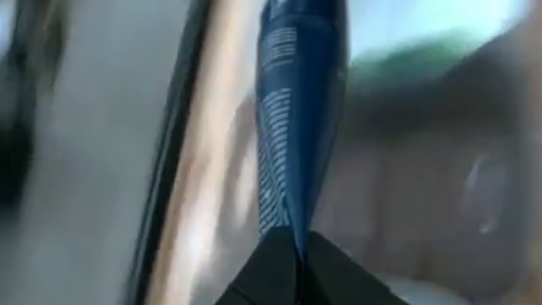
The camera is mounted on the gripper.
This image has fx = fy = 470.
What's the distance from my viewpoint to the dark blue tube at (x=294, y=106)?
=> 11.6 cm
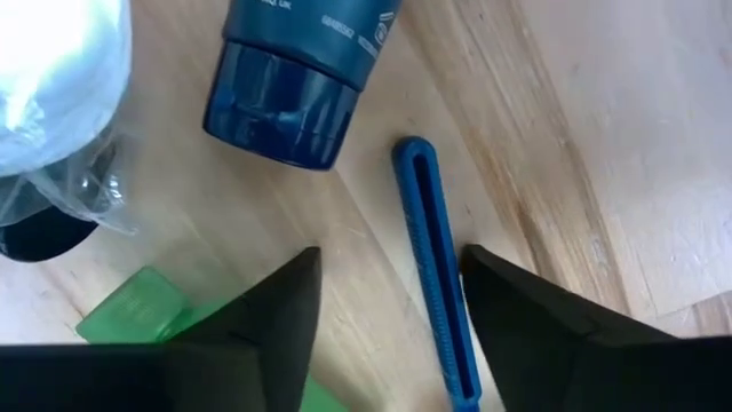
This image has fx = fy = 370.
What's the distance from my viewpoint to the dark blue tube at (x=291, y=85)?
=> 7.1 cm
